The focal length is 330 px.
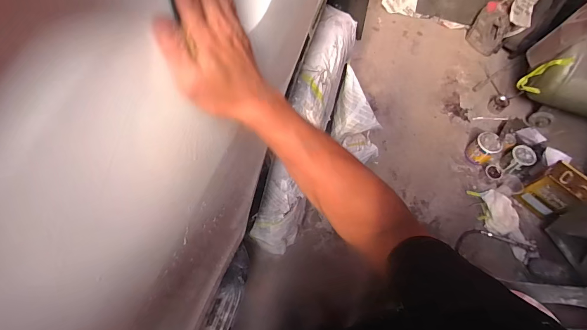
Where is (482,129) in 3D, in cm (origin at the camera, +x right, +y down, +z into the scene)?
(104.1, -19.5, 182.7)

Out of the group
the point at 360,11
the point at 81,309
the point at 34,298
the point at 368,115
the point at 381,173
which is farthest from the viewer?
the point at 381,173

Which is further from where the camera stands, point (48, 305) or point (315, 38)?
point (315, 38)

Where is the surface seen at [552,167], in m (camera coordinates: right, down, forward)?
(1.154, 0.008, 1.487)

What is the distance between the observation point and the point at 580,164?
222.4 centimetres

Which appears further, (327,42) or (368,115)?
(368,115)

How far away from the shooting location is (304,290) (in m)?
1.395

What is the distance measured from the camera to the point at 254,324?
1.409m

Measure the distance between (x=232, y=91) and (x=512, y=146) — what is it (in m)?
1.799

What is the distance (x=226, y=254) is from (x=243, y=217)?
0.283ft

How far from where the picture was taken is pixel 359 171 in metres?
0.367

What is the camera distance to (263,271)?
1.460 meters

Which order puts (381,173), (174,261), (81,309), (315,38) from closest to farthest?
(81,309)
(174,261)
(315,38)
(381,173)

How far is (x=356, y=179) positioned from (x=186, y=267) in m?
0.268

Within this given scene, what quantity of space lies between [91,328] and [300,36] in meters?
0.533

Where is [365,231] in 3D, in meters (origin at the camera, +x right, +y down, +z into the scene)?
(0.082, 0.076, 0.384)

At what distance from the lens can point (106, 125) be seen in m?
0.258

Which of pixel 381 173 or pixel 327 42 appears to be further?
pixel 381 173

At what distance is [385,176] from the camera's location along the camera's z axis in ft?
5.525

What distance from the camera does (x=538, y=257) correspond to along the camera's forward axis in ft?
5.014

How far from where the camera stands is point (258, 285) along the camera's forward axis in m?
1.452

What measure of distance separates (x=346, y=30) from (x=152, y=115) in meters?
0.859

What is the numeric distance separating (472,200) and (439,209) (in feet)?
0.600
